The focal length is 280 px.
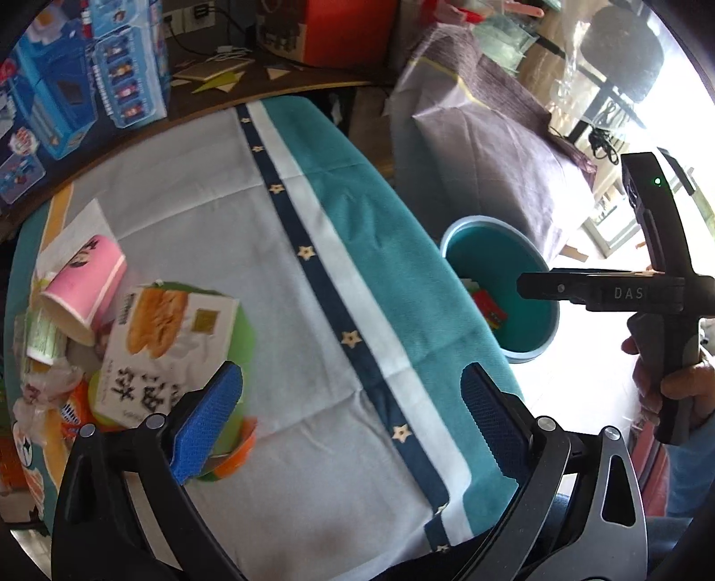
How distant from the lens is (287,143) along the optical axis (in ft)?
1.07

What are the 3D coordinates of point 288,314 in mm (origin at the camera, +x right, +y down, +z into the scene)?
(-51, 20, 227)

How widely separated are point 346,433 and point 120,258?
0.841 feet

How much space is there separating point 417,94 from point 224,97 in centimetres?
36.1

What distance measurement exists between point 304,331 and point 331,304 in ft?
0.11

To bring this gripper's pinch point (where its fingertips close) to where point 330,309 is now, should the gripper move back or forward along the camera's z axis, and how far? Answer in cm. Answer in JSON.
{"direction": "forward", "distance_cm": 10.4}

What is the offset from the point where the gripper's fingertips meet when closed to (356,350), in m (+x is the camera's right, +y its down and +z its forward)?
(0.006, 0.014, 0.092)

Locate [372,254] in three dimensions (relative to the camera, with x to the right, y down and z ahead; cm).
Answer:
(2.2, -3.6, 26.6)

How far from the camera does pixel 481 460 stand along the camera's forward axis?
0.632 ft

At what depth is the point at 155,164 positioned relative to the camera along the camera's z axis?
0.28m

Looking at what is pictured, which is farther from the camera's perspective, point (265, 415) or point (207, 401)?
point (265, 415)

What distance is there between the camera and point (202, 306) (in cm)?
15.3

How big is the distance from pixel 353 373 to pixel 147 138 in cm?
45.9

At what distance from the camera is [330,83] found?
0.40 m

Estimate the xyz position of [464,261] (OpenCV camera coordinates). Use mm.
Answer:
(217, -55, 483)

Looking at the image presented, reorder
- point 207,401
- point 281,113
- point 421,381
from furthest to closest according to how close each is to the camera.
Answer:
point 281,113 → point 421,381 → point 207,401

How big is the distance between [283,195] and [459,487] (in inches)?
13.32

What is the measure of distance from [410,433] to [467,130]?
0.53 meters

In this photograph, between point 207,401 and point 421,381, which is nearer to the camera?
point 207,401

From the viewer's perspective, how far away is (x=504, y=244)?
1.374ft

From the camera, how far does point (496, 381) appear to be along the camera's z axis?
22.9 centimetres

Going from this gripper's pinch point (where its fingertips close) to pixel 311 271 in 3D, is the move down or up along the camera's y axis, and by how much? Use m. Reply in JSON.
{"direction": "up", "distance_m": 0.052}

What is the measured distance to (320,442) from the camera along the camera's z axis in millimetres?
187

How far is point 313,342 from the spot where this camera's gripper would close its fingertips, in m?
0.10

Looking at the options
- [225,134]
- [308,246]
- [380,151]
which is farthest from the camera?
[380,151]

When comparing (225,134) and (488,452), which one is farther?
(225,134)

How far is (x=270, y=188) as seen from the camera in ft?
0.93
